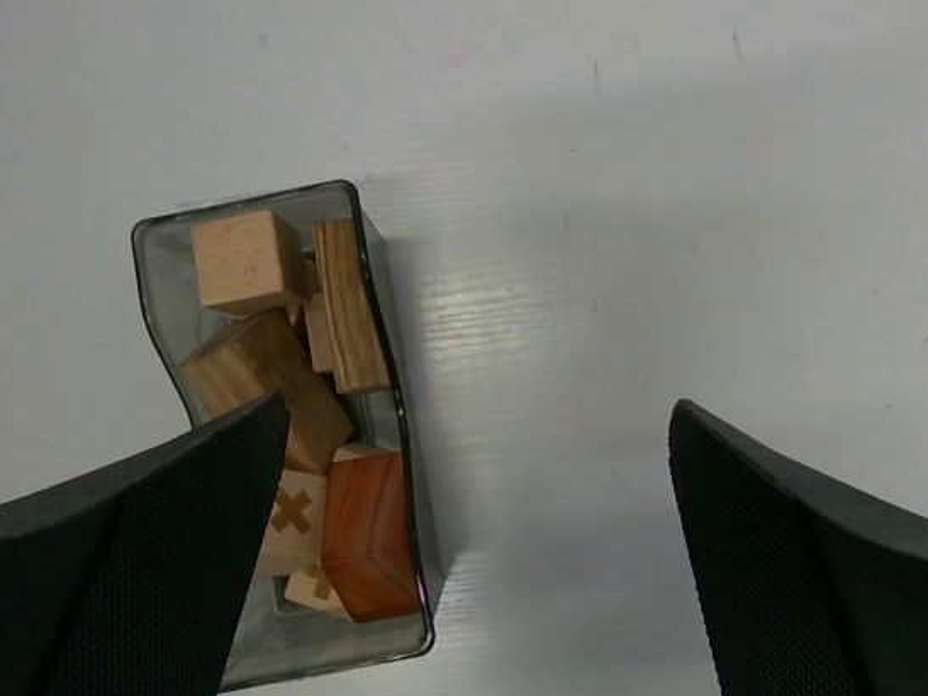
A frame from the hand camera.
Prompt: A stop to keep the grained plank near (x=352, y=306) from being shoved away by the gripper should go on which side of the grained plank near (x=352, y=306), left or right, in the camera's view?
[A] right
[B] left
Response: B

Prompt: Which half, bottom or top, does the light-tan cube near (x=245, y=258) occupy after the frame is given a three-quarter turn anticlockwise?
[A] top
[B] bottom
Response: A

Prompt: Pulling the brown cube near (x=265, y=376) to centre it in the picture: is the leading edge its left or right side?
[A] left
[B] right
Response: B

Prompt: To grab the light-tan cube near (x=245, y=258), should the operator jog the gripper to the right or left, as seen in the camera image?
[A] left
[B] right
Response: A

